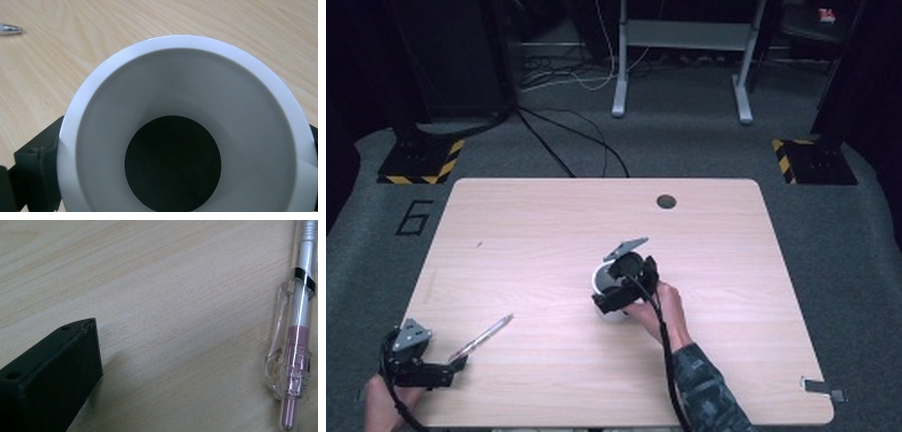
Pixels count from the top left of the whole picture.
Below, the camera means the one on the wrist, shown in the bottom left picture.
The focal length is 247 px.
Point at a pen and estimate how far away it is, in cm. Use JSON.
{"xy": [298, 321], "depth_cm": 10.4}
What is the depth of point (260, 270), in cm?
12.1
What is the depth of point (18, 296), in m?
0.115
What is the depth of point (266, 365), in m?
0.102
